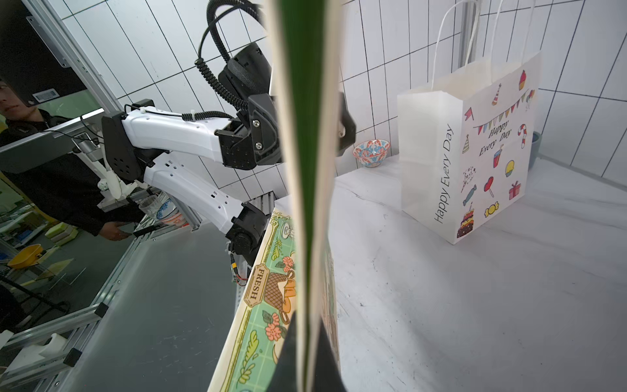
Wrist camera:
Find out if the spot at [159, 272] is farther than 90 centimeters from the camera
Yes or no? No.
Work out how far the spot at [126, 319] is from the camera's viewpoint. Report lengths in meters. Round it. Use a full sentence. From the viewpoint of this photo, the spot at [126, 319] is 0.55 meters away.
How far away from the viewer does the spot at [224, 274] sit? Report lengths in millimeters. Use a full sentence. Measured from the camera, the spot at [224, 274] is 569 millimeters away.
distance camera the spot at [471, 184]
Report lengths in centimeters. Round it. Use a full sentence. The distance between the lens and the spot at [471, 184] is 39 centimeters.
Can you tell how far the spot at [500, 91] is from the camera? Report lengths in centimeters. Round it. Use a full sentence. Measured from the camera, the spot at [500, 91] is 33 centimeters away.
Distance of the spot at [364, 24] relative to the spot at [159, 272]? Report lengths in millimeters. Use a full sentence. The distance from the spot at [159, 272] to the spot at [364, 24] is 882 millimeters.
